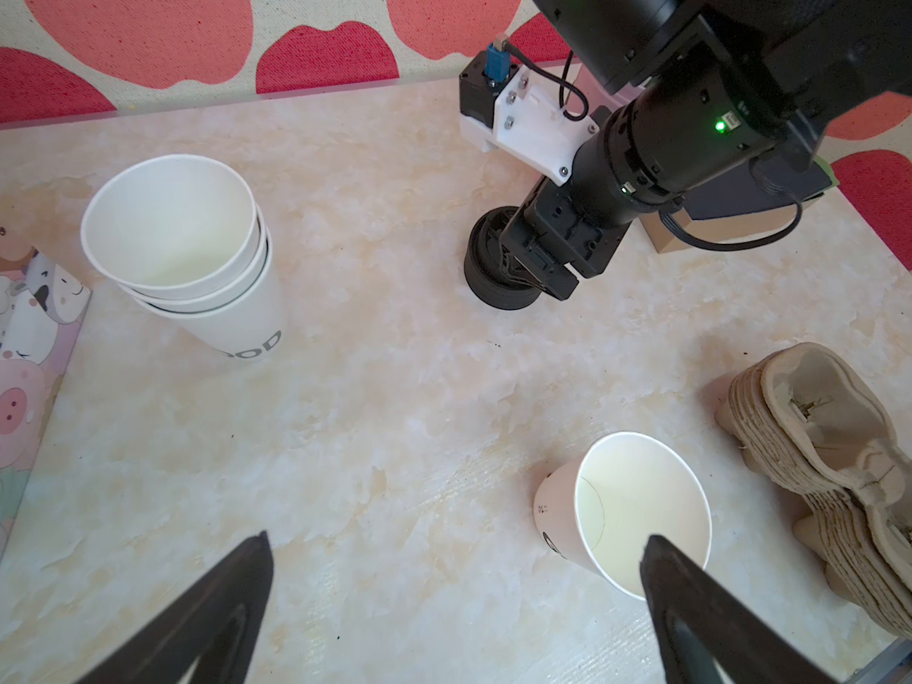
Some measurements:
The approach-axis offset between the TCP and the lettered white paper cup at (241, 326) is 184 mm.
Relative to the end effector, the lettered white paper cup at (241, 326) falls on the left.
